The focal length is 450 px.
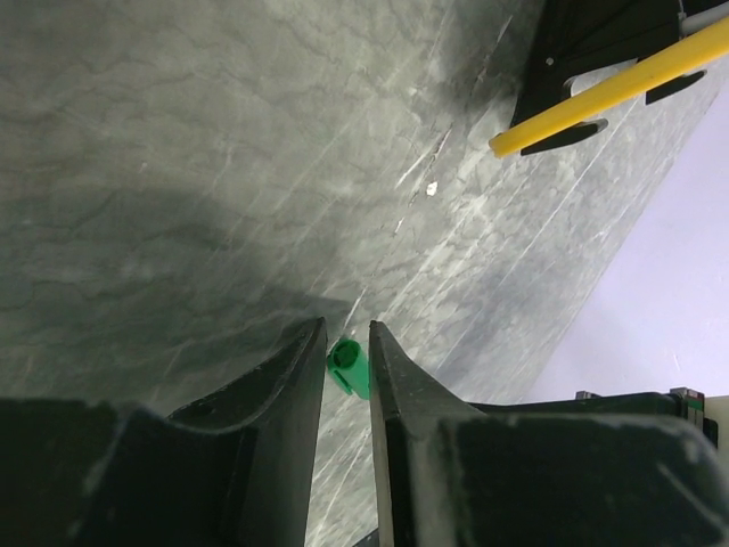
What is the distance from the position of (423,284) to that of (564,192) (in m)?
0.15

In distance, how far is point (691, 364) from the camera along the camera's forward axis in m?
0.62

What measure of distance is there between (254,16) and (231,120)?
0.064 feet

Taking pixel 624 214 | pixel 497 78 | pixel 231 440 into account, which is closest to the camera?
pixel 231 440

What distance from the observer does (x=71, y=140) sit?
7.1cm

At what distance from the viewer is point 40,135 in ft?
0.22

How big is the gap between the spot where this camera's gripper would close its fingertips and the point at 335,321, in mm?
11

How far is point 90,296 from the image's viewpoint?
0.09 metres

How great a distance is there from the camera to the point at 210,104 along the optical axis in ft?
0.28

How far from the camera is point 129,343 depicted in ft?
0.32

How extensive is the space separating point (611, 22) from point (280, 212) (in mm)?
128

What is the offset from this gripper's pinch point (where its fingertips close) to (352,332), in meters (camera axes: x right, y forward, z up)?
(0.002, 0.024, -0.004)

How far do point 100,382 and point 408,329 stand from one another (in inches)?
5.47

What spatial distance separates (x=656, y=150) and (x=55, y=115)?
21.82 inches

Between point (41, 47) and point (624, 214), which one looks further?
point (624, 214)

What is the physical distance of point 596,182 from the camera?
340 mm

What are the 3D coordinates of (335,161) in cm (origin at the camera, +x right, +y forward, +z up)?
(-0.7, 11.8, 3.1)

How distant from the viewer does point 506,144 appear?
4.67 inches

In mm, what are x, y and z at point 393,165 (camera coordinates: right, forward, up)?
(9, 139, 34)

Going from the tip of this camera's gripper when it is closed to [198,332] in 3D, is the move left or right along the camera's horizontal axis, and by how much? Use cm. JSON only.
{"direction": "left", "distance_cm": 3.6}

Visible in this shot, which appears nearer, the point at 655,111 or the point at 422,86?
the point at 422,86

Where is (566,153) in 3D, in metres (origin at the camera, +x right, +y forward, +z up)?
(0.118, 0.256, 0.071)

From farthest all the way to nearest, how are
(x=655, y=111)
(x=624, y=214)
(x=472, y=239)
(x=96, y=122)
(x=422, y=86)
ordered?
(x=624, y=214)
(x=655, y=111)
(x=472, y=239)
(x=422, y=86)
(x=96, y=122)

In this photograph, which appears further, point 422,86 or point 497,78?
point 497,78

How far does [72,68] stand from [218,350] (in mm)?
75

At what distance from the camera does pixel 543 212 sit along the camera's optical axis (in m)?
0.28

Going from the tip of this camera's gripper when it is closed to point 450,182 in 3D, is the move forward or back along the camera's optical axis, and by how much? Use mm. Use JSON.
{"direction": "forward", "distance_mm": 22}
